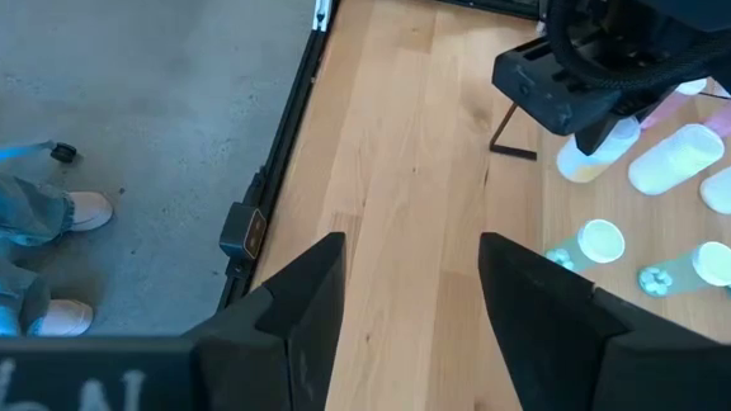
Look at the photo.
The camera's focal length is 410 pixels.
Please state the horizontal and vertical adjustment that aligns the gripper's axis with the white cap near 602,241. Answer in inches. Go 5.2 in to the right and 2.6 in down.
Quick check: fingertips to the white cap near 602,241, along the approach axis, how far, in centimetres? Looks like 12.8 cm.
